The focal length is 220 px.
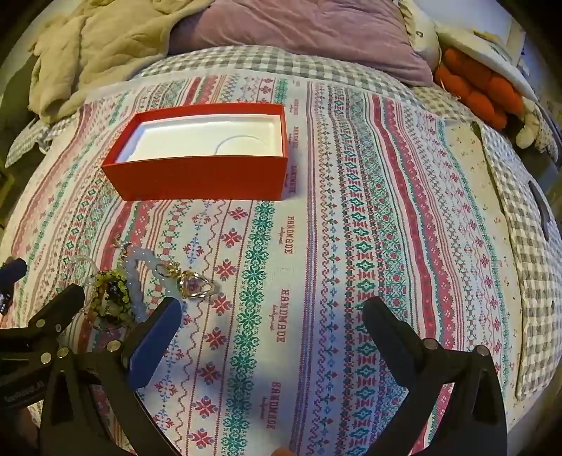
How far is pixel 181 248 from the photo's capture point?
182 mm

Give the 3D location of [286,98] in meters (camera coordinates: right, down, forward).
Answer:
(0.017, -0.225, 0.297)

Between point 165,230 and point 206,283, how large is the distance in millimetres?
65

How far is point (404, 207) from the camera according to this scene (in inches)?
8.73

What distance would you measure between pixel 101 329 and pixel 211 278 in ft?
0.381

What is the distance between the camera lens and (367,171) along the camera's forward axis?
246 millimetres

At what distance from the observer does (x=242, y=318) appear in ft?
0.525

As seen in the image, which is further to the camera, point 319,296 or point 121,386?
point 319,296

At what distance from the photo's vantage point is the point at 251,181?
0.627 feet

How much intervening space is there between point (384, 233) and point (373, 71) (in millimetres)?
514

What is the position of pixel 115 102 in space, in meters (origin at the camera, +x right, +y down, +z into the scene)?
(-0.330, -0.278, 0.287)

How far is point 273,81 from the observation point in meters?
0.302

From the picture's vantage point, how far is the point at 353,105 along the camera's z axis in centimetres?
30.2

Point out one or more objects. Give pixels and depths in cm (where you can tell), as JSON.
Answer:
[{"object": "purple pillow", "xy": [309, 31]}, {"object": "orange cushion", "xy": [481, 91]}, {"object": "patterned cloth", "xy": [316, 245], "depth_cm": 19.1}, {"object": "gray checked sheet", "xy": [245, 65], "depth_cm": 32.5}]

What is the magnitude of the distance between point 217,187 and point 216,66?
32.0 centimetres

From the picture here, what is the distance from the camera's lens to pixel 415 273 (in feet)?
0.599

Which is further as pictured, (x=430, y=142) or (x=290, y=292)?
(x=430, y=142)

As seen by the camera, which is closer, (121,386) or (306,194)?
(121,386)
